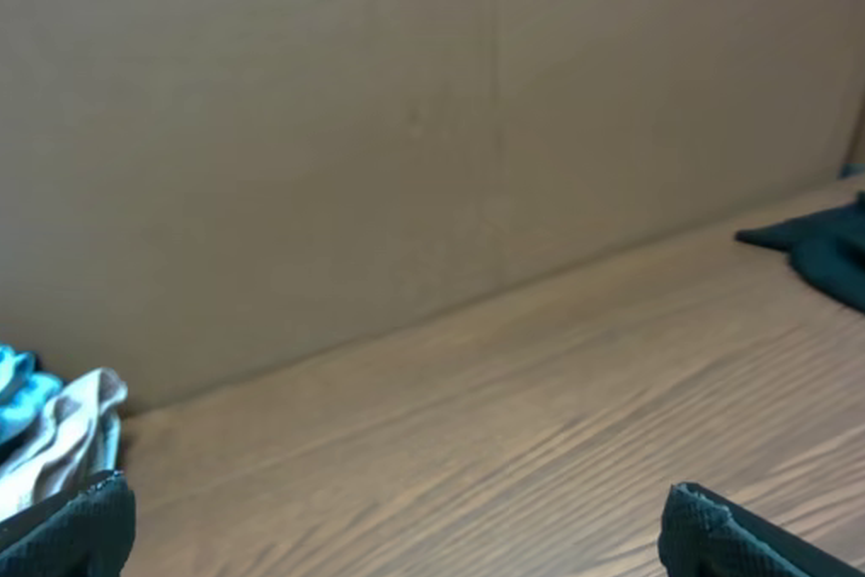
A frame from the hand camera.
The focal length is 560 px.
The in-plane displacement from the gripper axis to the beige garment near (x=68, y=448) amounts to 23.9 centimetres left and 19.2 centimetres down.
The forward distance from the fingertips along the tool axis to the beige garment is 23.8 centimetres.
